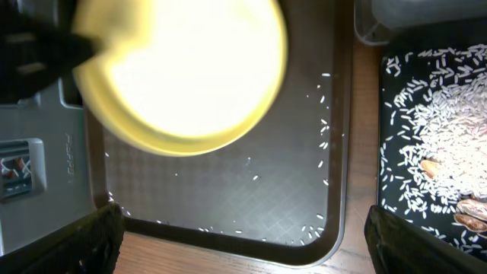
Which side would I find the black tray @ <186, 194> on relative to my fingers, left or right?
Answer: left
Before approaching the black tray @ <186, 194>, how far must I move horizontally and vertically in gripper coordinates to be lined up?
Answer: 6.3 cm to the left, 10.5 cm down
